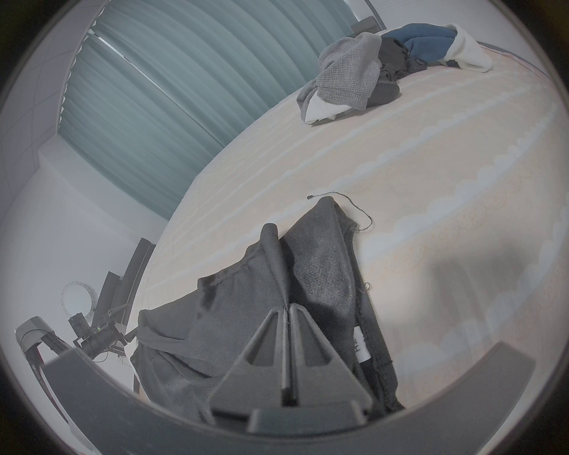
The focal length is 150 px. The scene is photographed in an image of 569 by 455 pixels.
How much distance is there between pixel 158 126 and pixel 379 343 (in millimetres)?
2048

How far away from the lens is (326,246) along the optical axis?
0.316ft

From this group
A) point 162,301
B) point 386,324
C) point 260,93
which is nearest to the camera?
point 386,324

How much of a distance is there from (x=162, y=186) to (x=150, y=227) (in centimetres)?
69.8

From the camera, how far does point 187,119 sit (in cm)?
114.2

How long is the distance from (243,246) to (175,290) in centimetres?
21.6

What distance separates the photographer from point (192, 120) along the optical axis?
115.8 centimetres

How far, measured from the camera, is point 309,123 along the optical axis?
267 millimetres

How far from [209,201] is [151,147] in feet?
5.757

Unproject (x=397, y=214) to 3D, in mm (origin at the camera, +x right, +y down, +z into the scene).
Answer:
(83, -10, 97)

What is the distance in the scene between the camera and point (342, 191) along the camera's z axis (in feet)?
0.458

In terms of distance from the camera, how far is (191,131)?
1239mm

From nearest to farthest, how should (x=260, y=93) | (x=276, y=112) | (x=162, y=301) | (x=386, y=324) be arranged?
1. (x=386, y=324)
2. (x=162, y=301)
3. (x=276, y=112)
4. (x=260, y=93)

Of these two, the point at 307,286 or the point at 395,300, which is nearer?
the point at 395,300

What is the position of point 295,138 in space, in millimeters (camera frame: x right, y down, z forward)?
(23, -179, 282)

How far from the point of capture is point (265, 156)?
12.90 inches

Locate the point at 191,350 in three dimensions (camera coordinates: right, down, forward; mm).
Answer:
(-108, 143, 133)

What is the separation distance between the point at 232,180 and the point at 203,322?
0.329 meters

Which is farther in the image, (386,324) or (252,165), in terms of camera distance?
(252,165)

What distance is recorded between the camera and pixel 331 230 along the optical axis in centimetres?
9.6

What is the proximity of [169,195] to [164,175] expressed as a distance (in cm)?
33.8

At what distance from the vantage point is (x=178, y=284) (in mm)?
267

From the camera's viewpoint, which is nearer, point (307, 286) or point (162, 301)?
point (307, 286)
